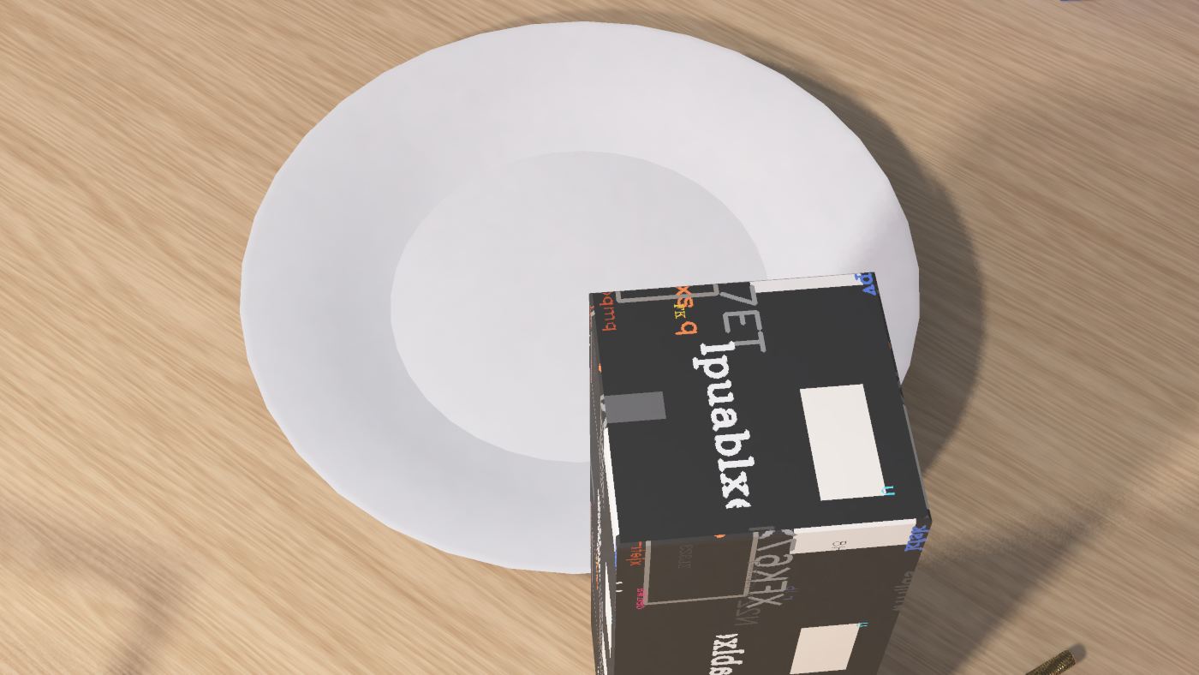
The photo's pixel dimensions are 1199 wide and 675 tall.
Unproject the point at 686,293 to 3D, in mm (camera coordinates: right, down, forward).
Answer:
(21, -11, 402)

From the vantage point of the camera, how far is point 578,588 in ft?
1.894

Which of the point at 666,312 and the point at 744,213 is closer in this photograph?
the point at 666,312

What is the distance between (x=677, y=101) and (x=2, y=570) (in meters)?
0.321

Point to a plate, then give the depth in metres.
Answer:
[501, 247], 0.656 metres

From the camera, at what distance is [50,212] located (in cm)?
67.1

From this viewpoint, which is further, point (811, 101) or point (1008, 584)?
point (811, 101)

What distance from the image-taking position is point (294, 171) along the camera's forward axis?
0.653m

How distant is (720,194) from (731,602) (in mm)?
303

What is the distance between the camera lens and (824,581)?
1.274 ft

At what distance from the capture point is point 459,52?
0.689 meters

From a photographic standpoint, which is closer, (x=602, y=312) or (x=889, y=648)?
(x=602, y=312)

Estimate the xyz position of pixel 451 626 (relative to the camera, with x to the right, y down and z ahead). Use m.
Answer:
(-0.051, 0.100, 0.569)

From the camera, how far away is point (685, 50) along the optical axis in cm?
69.1

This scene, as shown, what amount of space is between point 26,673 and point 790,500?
1.031 ft

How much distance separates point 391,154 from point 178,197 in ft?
0.295

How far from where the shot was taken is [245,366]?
2.063ft

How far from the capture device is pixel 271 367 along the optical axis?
60.2 centimetres
